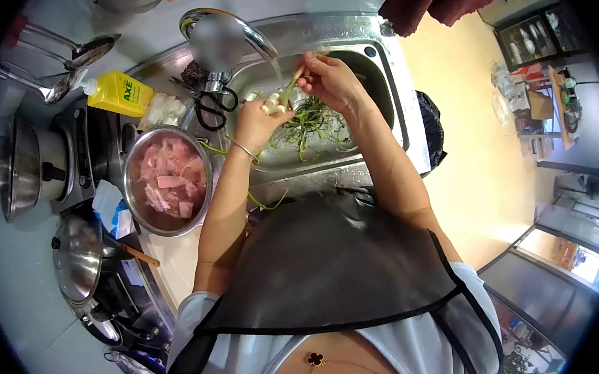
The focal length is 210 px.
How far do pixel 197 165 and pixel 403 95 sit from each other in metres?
0.579

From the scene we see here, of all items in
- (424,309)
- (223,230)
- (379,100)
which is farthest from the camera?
(379,100)

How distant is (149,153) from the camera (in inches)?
16.27

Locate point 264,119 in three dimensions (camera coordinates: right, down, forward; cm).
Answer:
(-5.3, -10.4, 31.3)

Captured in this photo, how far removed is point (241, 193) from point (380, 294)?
233 millimetres

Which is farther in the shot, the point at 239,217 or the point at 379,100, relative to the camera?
the point at 379,100

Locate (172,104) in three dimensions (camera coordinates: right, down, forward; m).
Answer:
(-0.327, -0.216, 0.447)

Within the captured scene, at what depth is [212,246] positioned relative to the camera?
298 mm

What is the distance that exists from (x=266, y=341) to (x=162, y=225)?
1.440ft

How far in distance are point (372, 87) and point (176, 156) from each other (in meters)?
0.592

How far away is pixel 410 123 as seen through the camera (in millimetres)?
526

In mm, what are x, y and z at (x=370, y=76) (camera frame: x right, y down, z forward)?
(227, -346, 576)

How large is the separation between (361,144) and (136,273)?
29.53 inches

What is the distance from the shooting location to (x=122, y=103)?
327 mm

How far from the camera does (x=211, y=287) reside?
0.239m

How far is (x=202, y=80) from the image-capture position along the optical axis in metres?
0.451

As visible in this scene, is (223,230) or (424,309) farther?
(223,230)

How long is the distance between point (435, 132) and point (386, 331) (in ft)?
3.466

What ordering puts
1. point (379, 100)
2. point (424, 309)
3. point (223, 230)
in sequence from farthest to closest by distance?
point (379, 100)
point (223, 230)
point (424, 309)

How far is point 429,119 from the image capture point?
0.887 metres

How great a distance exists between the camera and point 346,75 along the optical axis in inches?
10.40

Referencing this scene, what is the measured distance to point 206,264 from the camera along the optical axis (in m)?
0.294
